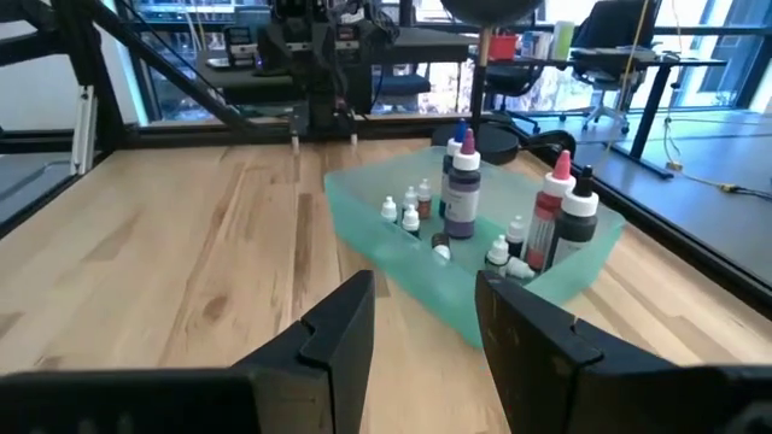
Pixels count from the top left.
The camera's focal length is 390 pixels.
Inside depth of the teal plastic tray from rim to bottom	2.5in
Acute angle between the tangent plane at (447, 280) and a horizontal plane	84 deg
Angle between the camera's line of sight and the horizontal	30 deg
